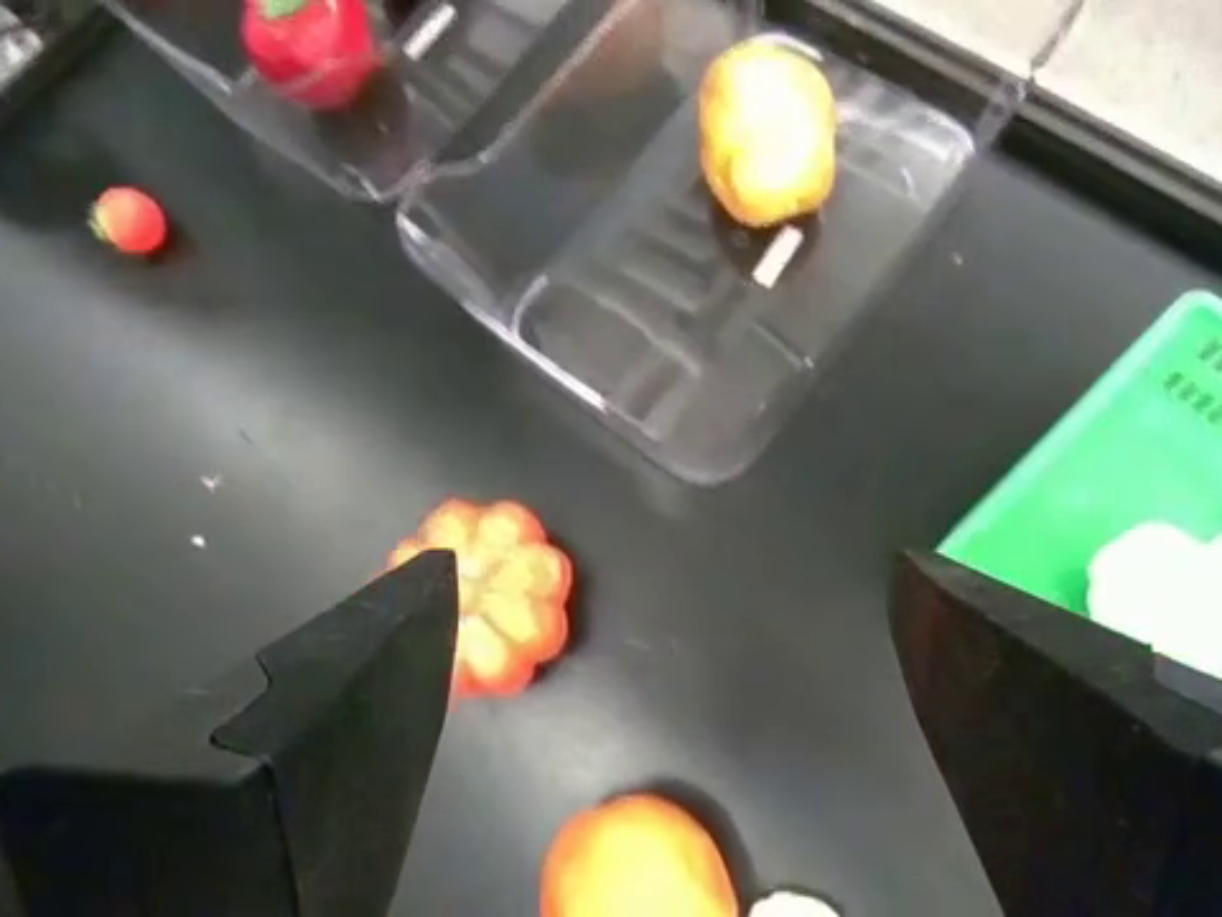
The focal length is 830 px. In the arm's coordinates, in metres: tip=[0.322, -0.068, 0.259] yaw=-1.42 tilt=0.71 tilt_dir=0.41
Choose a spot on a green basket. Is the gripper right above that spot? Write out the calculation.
Green basket: pixel (1220, 520)
Going straight down, the gripper lands at: (773, 693)
Gap right in the picture ≈ 0.187 m
Gap up in the picture ≈ 0.067 m
Picture right, in the arm's axes = (cos(yaw), sin(yaw)) = (cos(-1.42), sin(-1.42)) = (0.150, -0.989)
Picture up, in the arm's axes = (-sin(yaw), cos(yaw)) = (0.989, 0.150)
Move = gap right × picture right + gap up × picture up = 0.187 × (0.150, -0.989) + 0.067 × (0.989, 0.150) = (0.094, -0.175) m
Goal = tip + move = (0.322, -0.068) + (0.094, -0.175) = (0.416, -0.243) m
Distance to move = √(0.094² + (-0.175)²) = 0.199 m
Lined up (within 0.02 m)? 0.199 ≥ 0.02, so no
